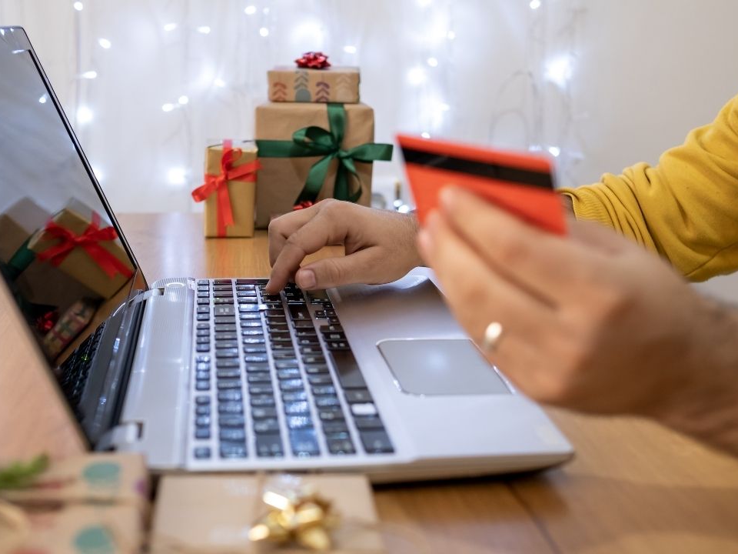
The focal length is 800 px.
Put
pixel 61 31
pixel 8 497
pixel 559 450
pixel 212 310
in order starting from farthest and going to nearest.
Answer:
pixel 61 31 → pixel 212 310 → pixel 559 450 → pixel 8 497

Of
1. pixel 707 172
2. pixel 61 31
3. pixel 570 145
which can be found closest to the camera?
pixel 707 172

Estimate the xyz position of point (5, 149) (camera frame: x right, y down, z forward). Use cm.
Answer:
(-30, -11, 66)

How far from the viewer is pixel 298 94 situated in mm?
1280

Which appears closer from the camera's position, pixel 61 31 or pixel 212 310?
pixel 212 310

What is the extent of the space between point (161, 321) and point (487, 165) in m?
0.43

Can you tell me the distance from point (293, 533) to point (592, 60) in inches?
71.1

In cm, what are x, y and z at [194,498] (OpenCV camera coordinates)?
(-10, 13, 46)

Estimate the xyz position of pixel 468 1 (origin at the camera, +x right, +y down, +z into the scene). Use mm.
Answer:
(238, -660, 1934)

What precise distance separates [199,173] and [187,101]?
0.58 ft

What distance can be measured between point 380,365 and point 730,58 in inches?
62.0

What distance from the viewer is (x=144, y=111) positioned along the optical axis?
6.13 feet

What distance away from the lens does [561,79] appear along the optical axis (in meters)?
2.03

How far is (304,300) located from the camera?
839mm

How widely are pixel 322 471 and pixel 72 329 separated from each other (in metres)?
0.27

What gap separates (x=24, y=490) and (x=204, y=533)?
10 centimetres

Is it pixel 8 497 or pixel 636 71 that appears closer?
pixel 8 497

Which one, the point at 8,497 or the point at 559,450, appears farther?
the point at 559,450

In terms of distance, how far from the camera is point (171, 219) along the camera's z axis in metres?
1.31

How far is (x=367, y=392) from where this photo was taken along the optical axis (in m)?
0.59

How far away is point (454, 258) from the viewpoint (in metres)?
0.44

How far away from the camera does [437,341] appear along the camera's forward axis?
723 millimetres

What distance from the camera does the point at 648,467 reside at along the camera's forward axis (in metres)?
0.57
